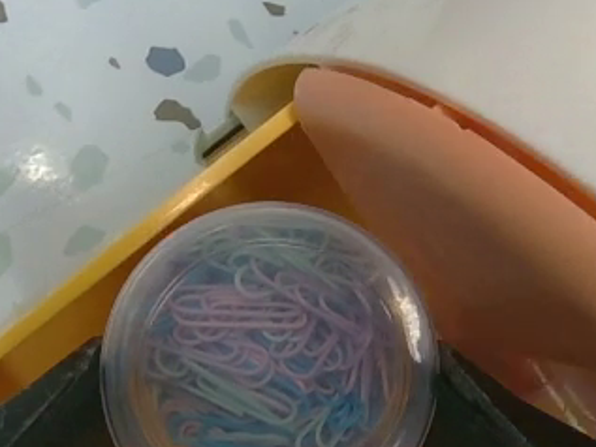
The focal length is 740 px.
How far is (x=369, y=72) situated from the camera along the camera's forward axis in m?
0.130

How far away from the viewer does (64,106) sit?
29.2 cm

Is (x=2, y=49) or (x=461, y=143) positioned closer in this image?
(x=461, y=143)

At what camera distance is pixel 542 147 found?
10.8cm

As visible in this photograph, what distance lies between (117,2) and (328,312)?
0.211m

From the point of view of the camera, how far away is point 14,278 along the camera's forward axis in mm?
286

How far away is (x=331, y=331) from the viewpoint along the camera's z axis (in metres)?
0.131

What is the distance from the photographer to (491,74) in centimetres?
11.8

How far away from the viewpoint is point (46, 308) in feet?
0.434

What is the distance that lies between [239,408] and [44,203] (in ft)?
0.621

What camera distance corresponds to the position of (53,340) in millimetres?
136

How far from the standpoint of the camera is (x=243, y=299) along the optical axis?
0.132 m

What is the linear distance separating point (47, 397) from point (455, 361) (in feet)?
0.218

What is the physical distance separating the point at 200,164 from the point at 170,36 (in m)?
0.053

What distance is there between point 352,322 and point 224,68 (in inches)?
8.01

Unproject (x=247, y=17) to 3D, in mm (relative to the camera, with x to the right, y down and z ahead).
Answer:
(-22, -86, 316)

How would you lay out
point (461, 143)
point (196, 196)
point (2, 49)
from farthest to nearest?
point (2, 49), point (196, 196), point (461, 143)

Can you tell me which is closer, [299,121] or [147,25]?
[299,121]

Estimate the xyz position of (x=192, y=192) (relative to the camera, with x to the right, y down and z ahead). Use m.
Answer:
(-0.020, -0.006, 0.141)

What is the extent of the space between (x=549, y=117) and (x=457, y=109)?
0.014m

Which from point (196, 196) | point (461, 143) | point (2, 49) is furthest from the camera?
point (2, 49)

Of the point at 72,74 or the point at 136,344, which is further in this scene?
the point at 72,74

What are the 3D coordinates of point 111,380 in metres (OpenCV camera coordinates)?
(-0.032, 0.027, 0.124)
